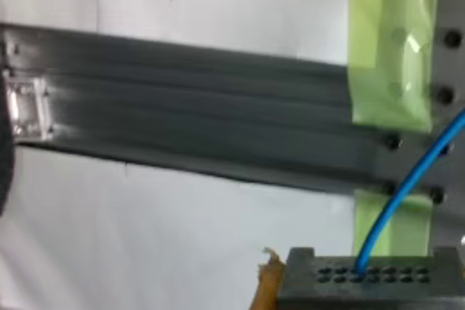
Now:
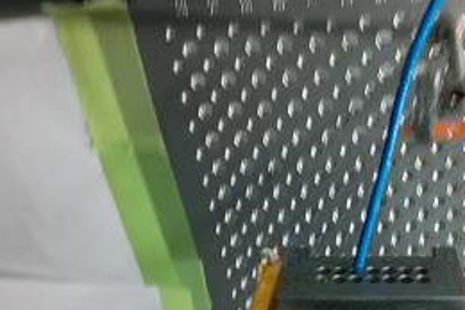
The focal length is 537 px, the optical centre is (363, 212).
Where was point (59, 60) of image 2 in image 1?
[344, 238]
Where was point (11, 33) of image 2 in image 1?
[308, 204]
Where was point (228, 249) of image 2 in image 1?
out of view
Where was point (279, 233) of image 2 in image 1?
out of view
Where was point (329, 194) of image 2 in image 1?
out of view
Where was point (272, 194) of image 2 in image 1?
out of view
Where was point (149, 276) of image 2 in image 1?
out of view
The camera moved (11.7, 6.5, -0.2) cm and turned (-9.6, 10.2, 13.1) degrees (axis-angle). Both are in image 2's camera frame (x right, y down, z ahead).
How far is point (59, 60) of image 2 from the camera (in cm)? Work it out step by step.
Match in image 1: (344, 238)
Lens distortion: small
With the camera's turn undone = (344, 238) rotated by (9.6, -10.2, -13.1) degrees = (243, 163)
Parallax in x = 243 - 59 = 184 px
Pixels from centre = 243 - 363 = -120 px
Depth = (focal length · move right - pixels from centre · move ahead) / parallax = (537 · 11.7 - (-120) · (-0.2)) / 184 = (6282.9 - 24) / 184 = 6258.9 / 184 = 34.0 cm
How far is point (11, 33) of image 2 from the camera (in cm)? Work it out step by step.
Match in image 1: (308, 204)
Lens distortion: small
With the camera's turn undone = (308, 204) rotated by (9.6, -10.2, -13.1) degrees = (197, 136)
Parallax in x = 197 - 11 = 186 px
Pixels from centre = 197 - 363 = -166 px
Depth = (focal length · move right - pixels from centre · move ahead) / parallax = (537 · 11.7 - (-166) · (-0.2)) / 186 = (6282.9 - 33.2) / 186 = 6249.7 / 186 = 33.6 cm
